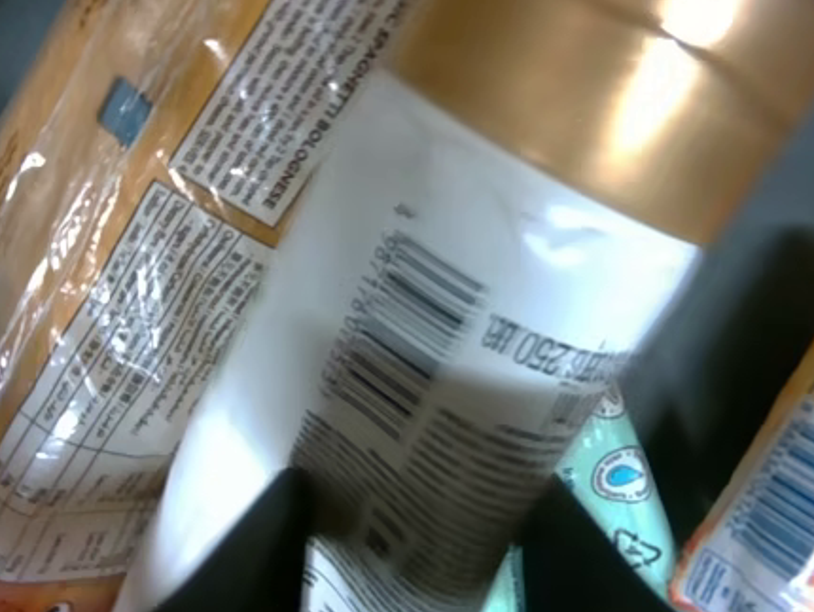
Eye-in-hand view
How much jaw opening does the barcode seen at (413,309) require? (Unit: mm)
13 millimetres.
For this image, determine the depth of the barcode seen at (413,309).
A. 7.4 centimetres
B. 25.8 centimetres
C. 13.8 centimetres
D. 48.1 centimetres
A. 7.4 centimetres
